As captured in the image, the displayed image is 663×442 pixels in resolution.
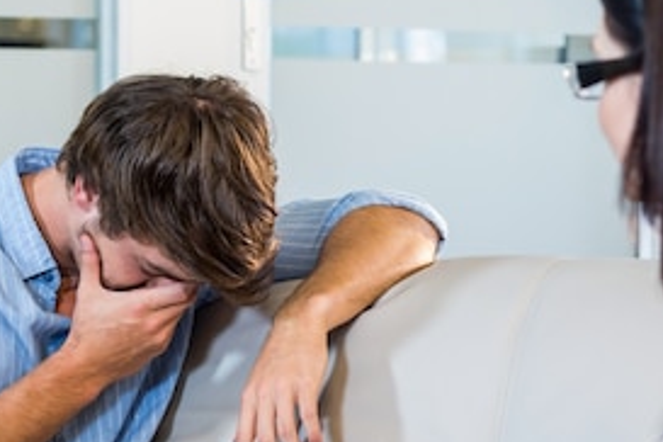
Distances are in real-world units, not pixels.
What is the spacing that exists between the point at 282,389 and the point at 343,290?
179 mm

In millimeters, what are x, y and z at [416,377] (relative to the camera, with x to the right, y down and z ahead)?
(95, 175, 2156)

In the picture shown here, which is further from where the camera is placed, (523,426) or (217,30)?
(217,30)

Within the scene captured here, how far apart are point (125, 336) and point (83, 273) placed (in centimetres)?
9

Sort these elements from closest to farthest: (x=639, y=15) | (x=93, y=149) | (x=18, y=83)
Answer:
(x=639, y=15) → (x=93, y=149) → (x=18, y=83)

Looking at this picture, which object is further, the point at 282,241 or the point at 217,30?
the point at 217,30

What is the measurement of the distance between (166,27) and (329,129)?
0.44 metres

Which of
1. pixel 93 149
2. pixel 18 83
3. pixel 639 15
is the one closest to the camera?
pixel 639 15

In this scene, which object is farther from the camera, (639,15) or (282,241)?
(282,241)

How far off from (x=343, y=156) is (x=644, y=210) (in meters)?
2.58

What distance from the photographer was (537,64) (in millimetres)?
4195

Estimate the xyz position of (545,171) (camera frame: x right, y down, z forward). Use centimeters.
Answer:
(46, -11, 420)

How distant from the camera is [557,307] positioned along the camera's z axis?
2102mm

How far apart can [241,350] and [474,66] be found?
1918 mm

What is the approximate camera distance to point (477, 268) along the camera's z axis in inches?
87.6

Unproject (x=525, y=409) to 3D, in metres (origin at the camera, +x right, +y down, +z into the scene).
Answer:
(0.21, 0.20, 2.06)

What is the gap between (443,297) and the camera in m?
2.20

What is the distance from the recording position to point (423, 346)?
7.11ft

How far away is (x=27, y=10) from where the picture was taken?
3577 mm

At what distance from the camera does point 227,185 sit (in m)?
2.02

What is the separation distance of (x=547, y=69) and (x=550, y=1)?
0.49 ft

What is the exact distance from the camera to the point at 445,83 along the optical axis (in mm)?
4056

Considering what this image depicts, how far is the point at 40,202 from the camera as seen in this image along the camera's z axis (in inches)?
85.8
